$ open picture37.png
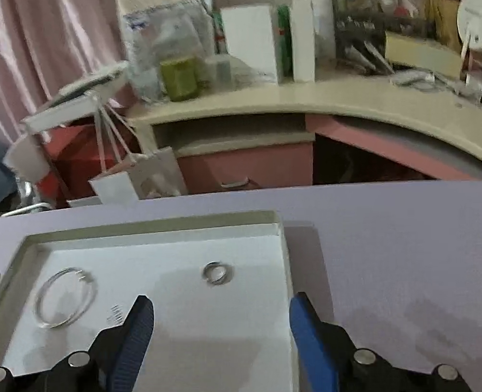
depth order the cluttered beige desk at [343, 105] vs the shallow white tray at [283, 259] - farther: cluttered beige desk
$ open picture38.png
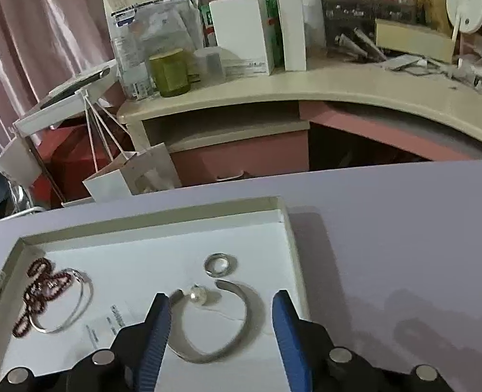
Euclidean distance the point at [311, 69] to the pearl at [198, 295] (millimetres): 588
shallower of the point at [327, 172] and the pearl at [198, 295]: pearl at [198, 295]
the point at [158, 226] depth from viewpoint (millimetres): 269
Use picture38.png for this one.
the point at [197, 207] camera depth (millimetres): 262
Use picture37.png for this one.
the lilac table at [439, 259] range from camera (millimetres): 224
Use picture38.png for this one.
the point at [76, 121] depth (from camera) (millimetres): 769
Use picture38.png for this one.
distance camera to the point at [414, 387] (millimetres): 59
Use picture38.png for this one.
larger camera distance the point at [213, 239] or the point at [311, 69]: point at [311, 69]
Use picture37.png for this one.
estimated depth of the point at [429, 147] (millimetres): 483
